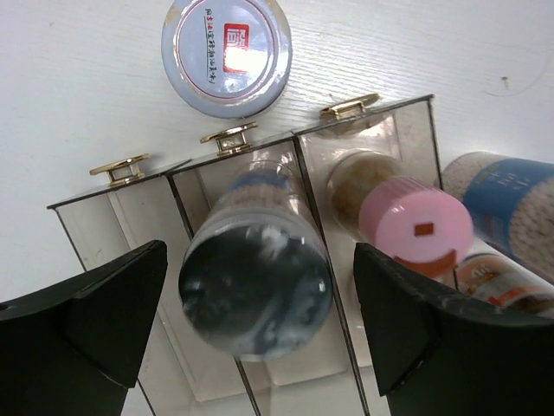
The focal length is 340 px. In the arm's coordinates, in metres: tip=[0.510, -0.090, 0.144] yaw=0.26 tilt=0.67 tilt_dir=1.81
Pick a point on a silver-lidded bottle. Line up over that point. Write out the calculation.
Silver-lidded bottle: at (255, 290)
Going straight down, the gripper lands at: (258, 249)
Gap right in the image ≈ 0.000 m
Gap up in the image ≈ -0.005 m
Image right, in the arm's axes = (cos(yaw), sin(yaw)) = (cos(0.26), sin(0.26)) = (0.966, 0.257)
Image up, in the arm's axes = (-sin(yaw), cos(yaw)) = (-0.257, 0.966)
Move = gap right × image right + gap up × image up = 0.000 × (0.966, 0.257) + (-0.005) × (-0.257, 0.966) = (0.001, -0.005) m
Target = tip + move = (0.510, -0.090) + (0.001, -0.005) = (0.511, -0.095) m
Length of the move = √(0.001² + (-0.005)²) = 0.005 m
Lined up to begin with (within 0.02 m)? 0.005 < 0.02, so yes
